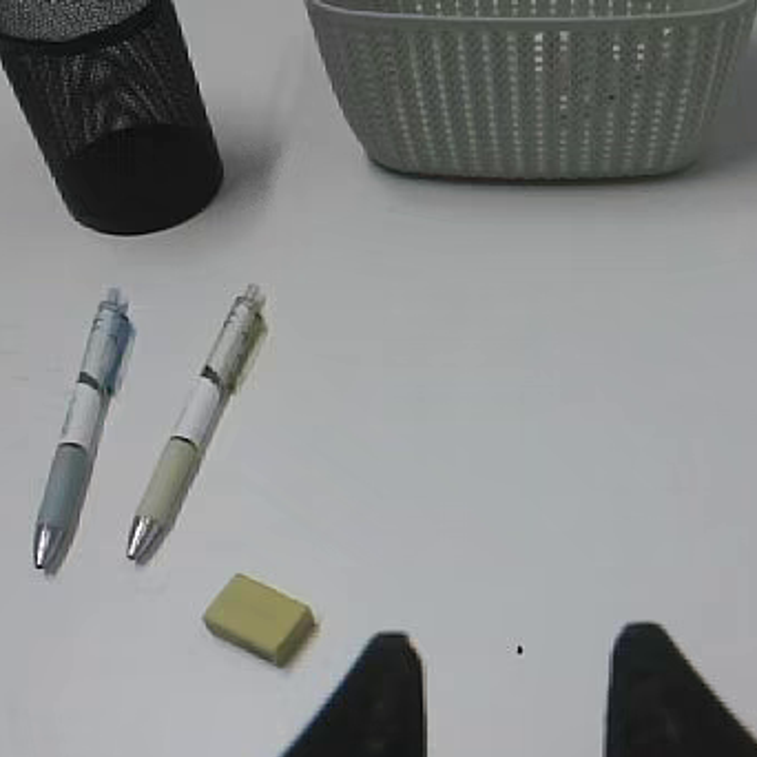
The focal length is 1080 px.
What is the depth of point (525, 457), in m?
0.427
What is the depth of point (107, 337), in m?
0.467
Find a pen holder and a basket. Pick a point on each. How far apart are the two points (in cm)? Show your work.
Pen holder: pixel (107, 113), depth ≈ 47.5 cm
Basket: pixel (525, 91), depth ≈ 48.1 cm
Offset in the image plane ≈ 18.2 cm
Depth offset = 48.1 - 47.5 = 0.6 cm
Total distance = sqrt(offset in the image plane^2 + depth offset^2) = sqrt(18.2^2 + 0.6^2) = 18.2 cm
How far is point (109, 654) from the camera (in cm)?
38.0
